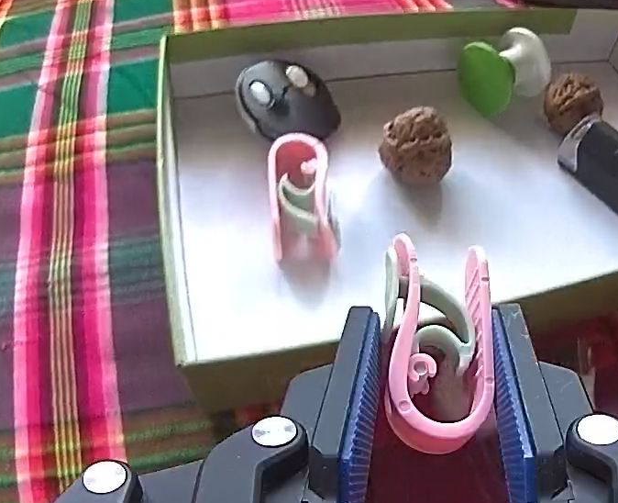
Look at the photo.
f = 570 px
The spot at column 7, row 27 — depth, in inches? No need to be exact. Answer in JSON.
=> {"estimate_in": 11}
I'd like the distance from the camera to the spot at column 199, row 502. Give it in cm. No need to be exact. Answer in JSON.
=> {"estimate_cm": 7}
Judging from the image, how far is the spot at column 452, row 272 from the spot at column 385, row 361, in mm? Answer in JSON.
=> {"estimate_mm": 87}
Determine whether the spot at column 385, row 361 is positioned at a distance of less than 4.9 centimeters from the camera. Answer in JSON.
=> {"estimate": false}
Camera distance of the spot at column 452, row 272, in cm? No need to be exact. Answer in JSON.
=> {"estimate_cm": 20}
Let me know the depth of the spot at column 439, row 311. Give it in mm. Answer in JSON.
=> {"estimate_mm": 124}
